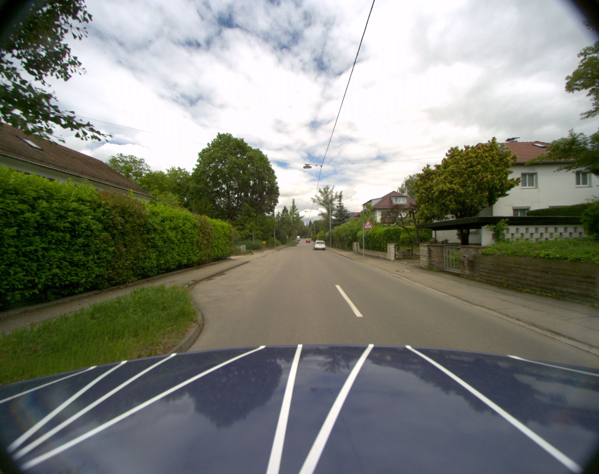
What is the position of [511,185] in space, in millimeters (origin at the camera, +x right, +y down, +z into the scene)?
(13139, -3351, 13138)

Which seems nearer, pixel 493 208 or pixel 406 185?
pixel 493 208

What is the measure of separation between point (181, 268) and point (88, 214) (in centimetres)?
517

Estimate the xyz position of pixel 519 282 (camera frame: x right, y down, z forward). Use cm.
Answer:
(600, 117, 578)

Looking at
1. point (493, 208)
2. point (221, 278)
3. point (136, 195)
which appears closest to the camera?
point (221, 278)

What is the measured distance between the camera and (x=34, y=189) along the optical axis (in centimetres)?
469

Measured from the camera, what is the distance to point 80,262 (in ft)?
18.1

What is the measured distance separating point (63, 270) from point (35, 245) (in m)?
0.77

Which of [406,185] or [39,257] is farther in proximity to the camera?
[406,185]

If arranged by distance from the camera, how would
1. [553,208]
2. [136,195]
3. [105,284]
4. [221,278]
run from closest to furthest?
[105,284]
[221,278]
[553,208]
[136,195]

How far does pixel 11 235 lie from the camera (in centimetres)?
423

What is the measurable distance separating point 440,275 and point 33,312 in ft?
41.6

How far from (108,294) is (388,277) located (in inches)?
408

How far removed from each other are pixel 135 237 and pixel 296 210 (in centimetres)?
4829

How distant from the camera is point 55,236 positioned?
4.97m

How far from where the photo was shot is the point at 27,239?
14.6 ft

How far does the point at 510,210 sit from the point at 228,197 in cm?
4137

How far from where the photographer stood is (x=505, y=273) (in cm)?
617

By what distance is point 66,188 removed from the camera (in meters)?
5.72

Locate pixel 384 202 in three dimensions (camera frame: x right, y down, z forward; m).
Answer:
(16.02, -7.09, 40.27)

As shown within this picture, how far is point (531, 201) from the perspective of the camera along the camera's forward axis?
15354 mm

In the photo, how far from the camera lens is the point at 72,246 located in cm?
528

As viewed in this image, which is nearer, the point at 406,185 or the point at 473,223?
the point at 473,223
